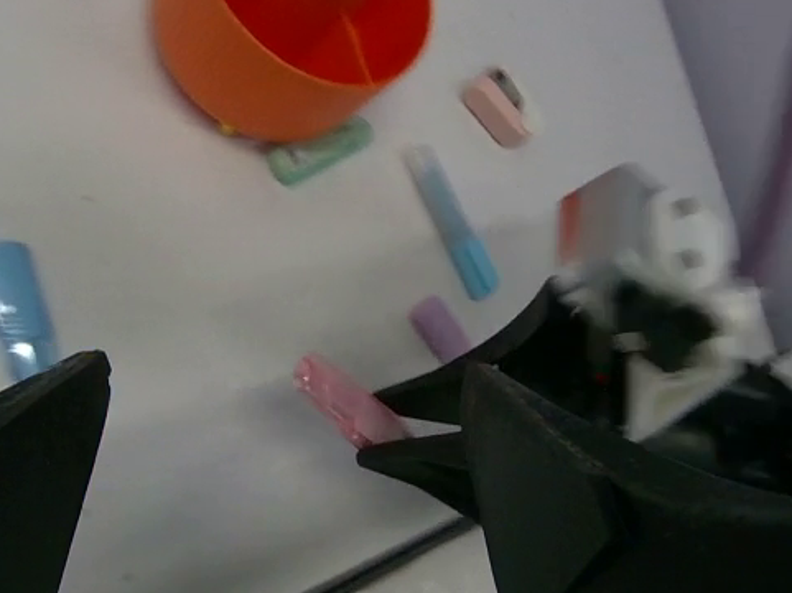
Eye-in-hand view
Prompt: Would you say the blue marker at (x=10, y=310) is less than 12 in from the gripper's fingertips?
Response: Yes

